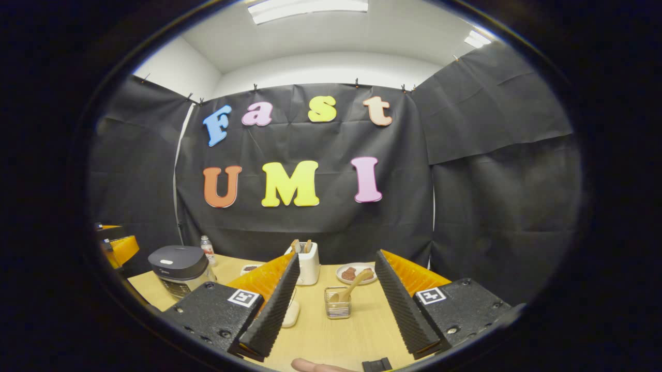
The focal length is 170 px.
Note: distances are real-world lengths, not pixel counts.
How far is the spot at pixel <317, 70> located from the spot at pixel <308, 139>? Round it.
86 centimetres.
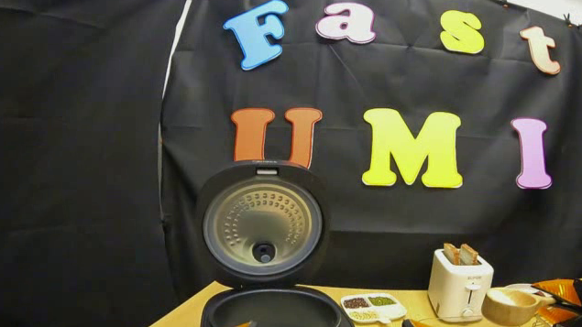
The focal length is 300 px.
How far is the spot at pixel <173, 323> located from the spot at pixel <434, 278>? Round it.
64 centimetres.
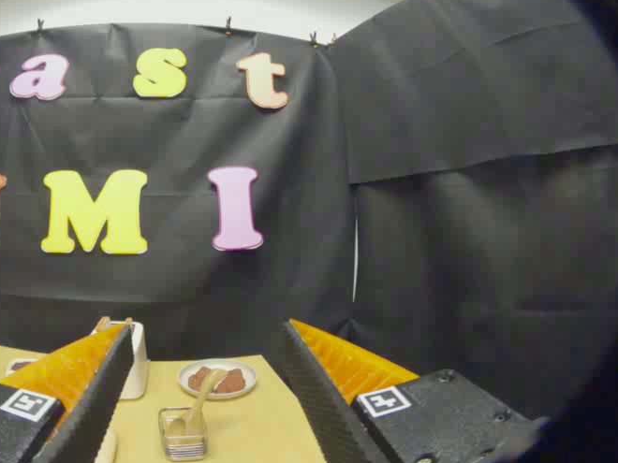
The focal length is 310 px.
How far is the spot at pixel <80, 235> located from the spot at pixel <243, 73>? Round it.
91 centimetres.
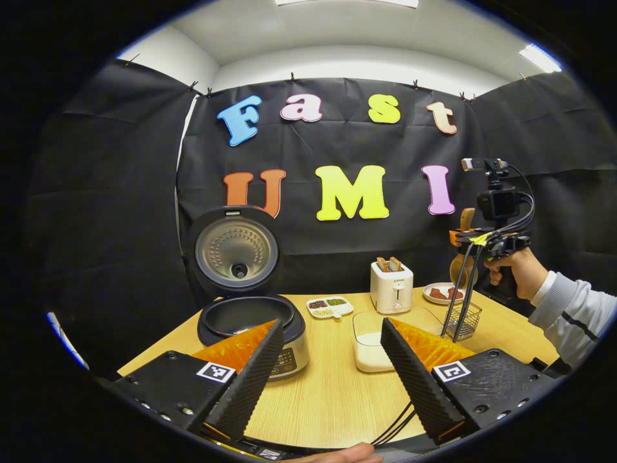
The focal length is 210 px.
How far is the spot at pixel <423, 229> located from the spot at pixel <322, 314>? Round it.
63 centimetres.
